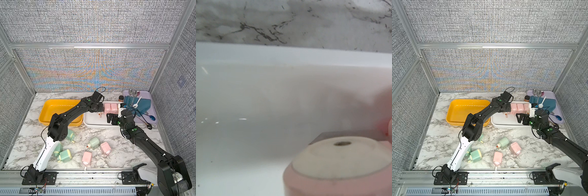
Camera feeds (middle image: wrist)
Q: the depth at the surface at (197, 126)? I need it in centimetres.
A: 14cm
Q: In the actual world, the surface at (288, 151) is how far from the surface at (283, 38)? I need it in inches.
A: 3in
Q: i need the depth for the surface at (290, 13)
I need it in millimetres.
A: 155mm
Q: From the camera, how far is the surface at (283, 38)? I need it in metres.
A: 0.15m
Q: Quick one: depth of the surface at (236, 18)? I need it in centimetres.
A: 15cm
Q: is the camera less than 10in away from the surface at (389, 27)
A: yes
